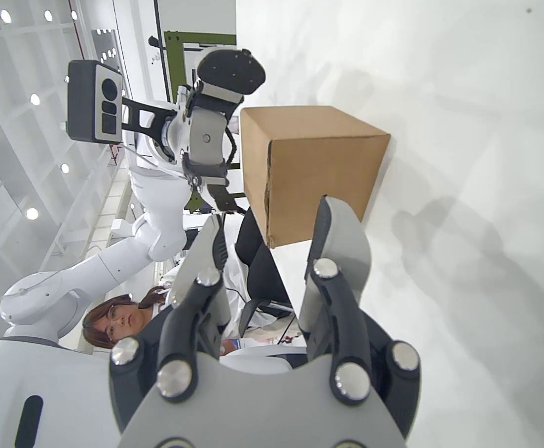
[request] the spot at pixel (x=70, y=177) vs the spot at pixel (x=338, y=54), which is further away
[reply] the spot at pixel (x=70, y=177)
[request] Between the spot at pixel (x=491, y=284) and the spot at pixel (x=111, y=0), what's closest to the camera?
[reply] the spot at pixel (x=491, y=284)
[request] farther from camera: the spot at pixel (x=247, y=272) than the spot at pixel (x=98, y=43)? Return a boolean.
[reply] false
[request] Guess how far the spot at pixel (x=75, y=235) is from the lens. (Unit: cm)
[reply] 507 cm
